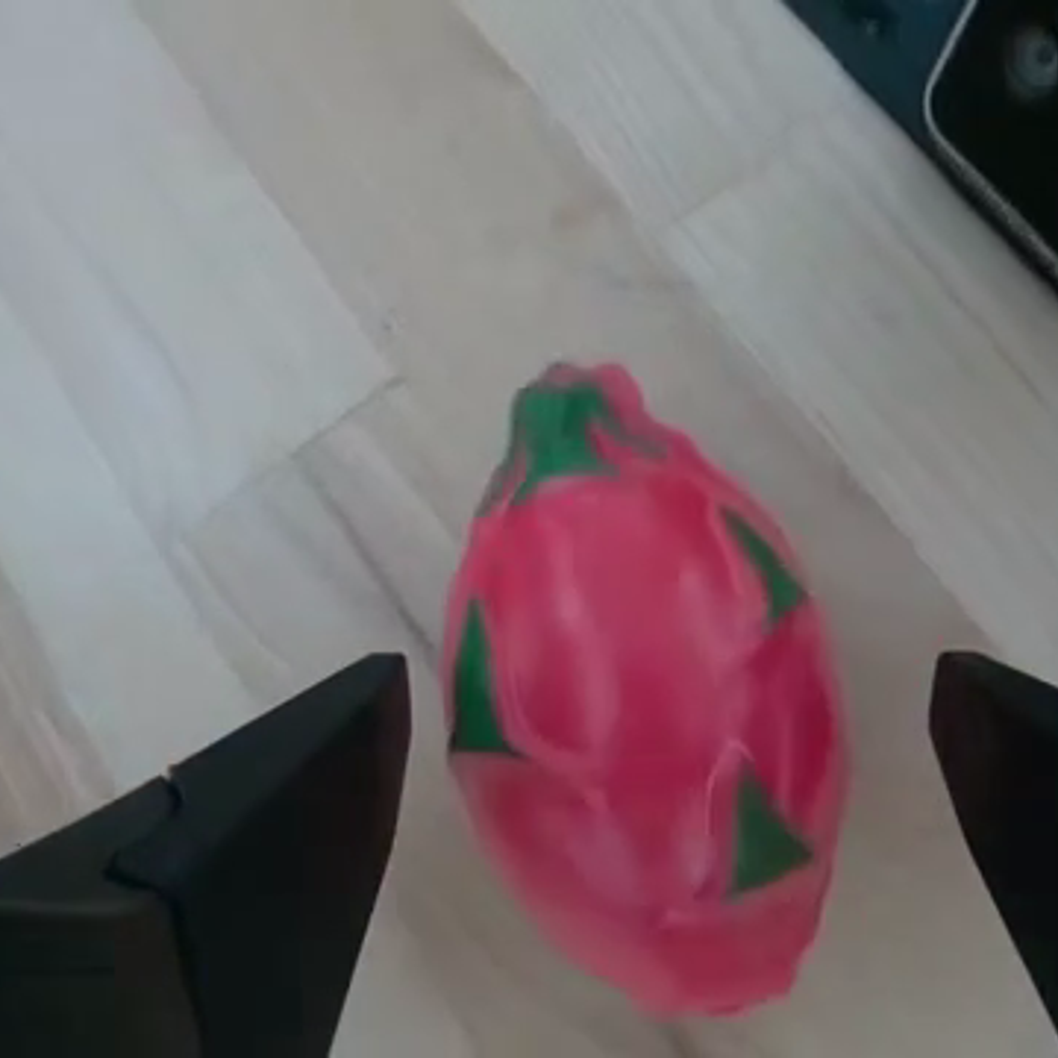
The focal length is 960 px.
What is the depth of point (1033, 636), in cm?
13.8
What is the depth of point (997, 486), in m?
0.14
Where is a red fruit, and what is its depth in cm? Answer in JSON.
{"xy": [648, 736], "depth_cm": 9.2}
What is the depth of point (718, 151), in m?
0.16
